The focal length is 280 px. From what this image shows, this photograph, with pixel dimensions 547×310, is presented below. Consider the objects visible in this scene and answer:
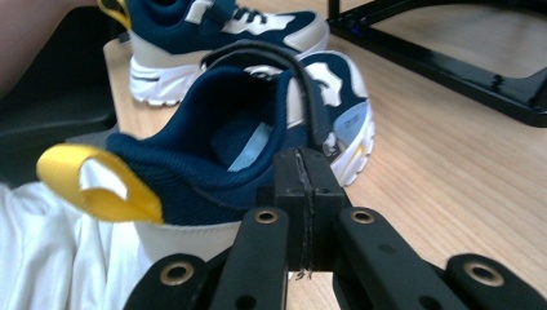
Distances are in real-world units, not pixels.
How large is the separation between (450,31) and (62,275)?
45.4 centimetres

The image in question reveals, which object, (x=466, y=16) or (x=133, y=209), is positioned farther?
(x=466, y=16)

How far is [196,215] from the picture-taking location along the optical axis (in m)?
0.115

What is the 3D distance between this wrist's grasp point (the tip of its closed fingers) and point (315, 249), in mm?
40

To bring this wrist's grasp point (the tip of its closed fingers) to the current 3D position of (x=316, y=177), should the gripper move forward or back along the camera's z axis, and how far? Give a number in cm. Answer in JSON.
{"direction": "back", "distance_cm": 2.8}

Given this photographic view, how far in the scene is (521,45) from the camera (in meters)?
0.280

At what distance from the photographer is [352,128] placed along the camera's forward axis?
17.9cm

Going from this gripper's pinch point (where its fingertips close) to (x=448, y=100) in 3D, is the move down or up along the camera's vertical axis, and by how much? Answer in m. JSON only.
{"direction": "up", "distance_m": 0.054}

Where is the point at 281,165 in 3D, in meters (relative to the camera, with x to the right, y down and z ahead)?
(0.003, 0.004, 0.093)

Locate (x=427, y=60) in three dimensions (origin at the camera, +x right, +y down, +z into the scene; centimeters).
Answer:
(14.9, -9.1, 26.8)

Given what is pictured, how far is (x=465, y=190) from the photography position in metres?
0.179

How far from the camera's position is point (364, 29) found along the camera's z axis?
1.103ft

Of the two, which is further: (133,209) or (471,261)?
(133,209)

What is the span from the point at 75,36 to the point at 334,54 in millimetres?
424

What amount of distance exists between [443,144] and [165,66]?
25.7 cm

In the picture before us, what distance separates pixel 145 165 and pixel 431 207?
16.5 cm

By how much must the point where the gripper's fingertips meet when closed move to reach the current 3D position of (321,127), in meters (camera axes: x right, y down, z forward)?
(0.014, -0.019, 0.017)

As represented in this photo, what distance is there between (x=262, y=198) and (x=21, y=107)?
448 millimetres

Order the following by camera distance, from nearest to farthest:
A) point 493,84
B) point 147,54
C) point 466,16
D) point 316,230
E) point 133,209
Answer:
point 316,230, point 133,209, point 493,84, point 147,54, point 466,16

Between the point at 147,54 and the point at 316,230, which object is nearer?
the point at 316,230

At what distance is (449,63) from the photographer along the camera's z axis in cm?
25.8

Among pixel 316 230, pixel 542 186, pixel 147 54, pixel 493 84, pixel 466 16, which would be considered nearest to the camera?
pixel 316 230

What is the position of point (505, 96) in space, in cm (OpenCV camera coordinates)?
(18.1, -4.5, 21.6)

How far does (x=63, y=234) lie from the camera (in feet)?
0.800

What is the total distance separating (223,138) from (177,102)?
0.550 feet

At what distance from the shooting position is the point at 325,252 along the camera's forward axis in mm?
78

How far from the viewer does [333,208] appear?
0.250 feet
